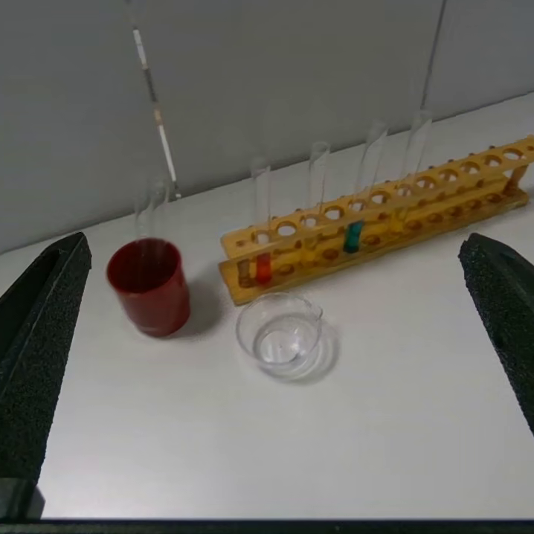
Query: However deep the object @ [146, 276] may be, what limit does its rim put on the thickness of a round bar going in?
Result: 6.8 centimeters
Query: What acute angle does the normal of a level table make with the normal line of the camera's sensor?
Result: 39°
